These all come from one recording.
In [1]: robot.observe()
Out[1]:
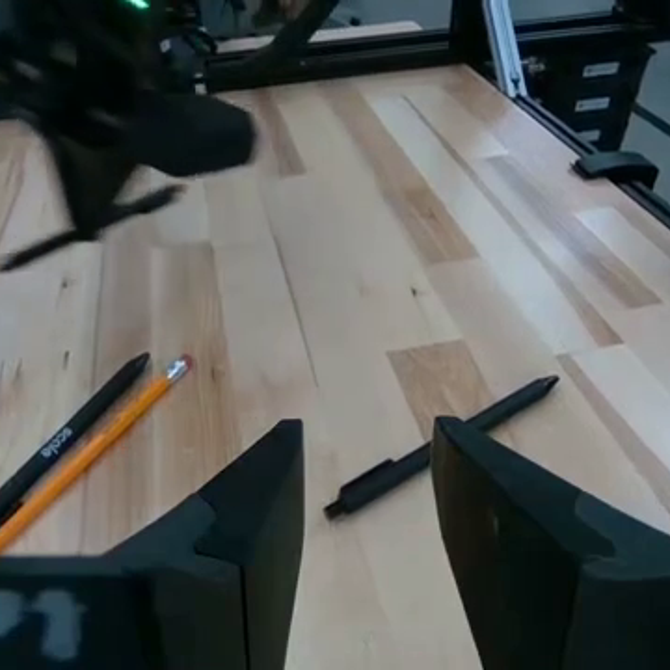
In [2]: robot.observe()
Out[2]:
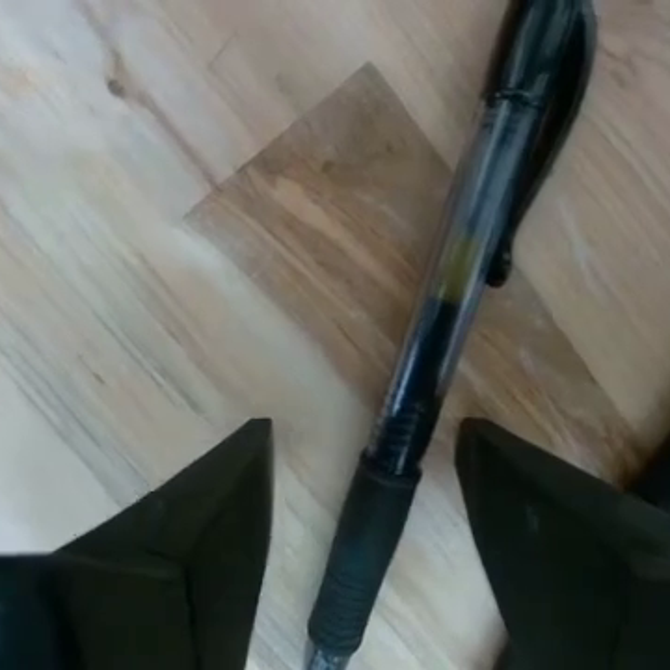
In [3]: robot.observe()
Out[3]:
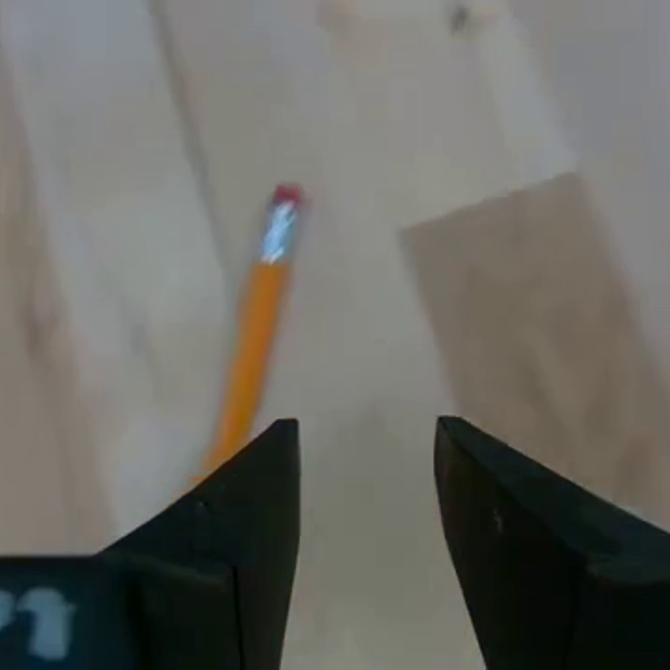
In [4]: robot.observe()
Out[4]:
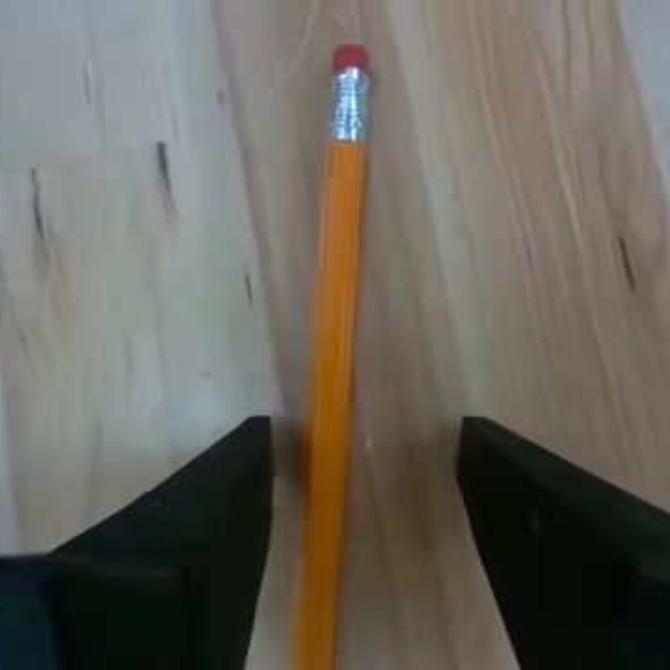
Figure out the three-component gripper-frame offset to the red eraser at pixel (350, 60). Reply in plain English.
5 mm left, 65 mm up and 9 mm forward, gripper frame.
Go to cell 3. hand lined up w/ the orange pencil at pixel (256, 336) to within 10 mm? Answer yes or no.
no
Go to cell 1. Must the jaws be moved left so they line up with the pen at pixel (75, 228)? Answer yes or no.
yes
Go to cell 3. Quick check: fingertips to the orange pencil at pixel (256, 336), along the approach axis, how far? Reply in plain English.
It's 43 mm.
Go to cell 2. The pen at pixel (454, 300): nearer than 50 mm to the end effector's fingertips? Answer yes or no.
yes
